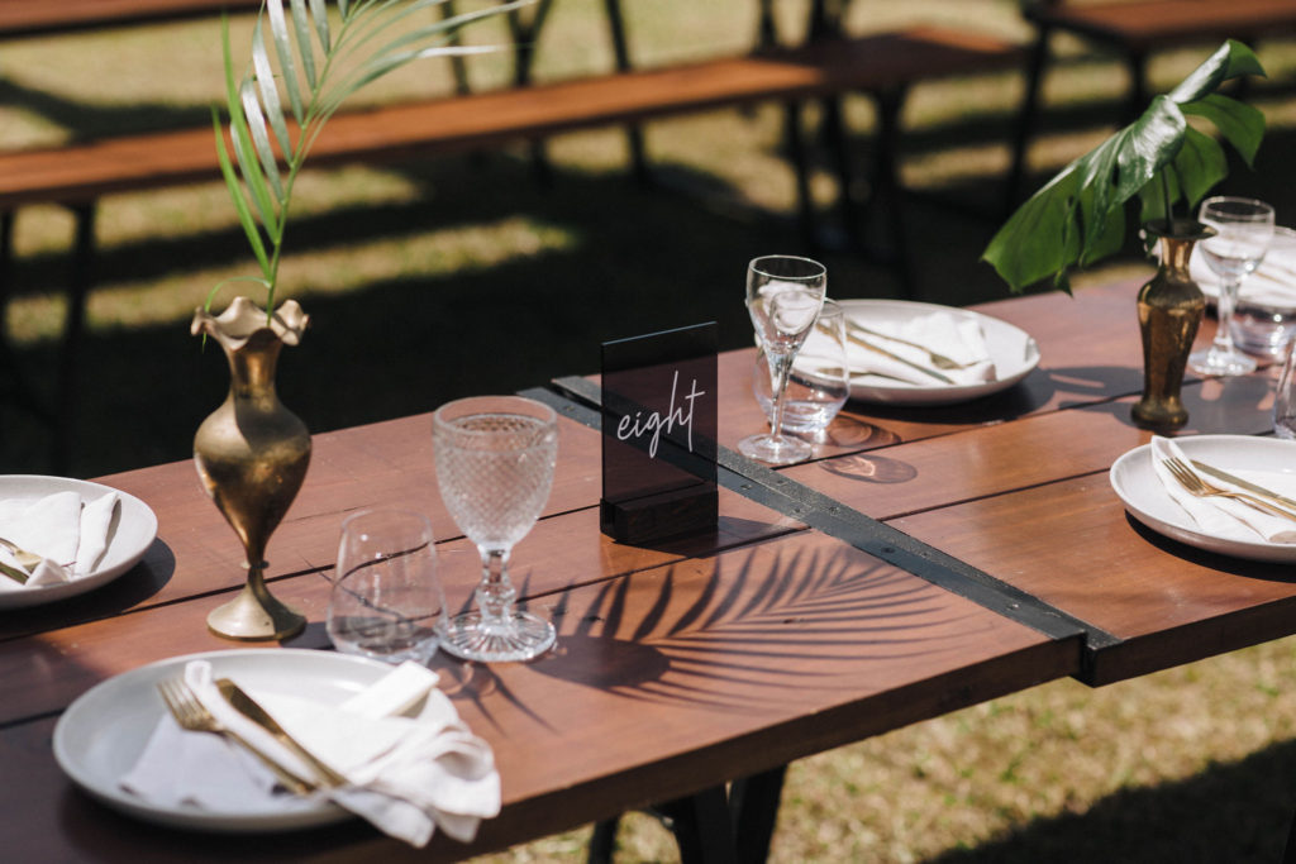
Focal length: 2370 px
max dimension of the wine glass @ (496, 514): 0.2 meters
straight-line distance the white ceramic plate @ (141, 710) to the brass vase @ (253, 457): 0.2 meters
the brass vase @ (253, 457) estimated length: 0.2 meters
